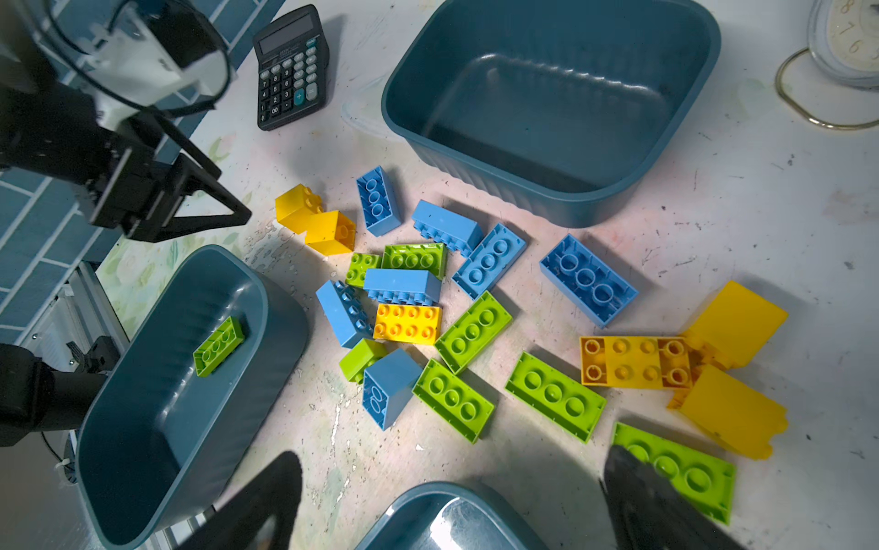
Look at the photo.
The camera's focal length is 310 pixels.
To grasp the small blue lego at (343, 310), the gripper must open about 3cm.
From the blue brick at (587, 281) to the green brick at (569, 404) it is 9cm.
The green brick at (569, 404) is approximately 3cm in width.
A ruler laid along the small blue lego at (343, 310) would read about 7cm.
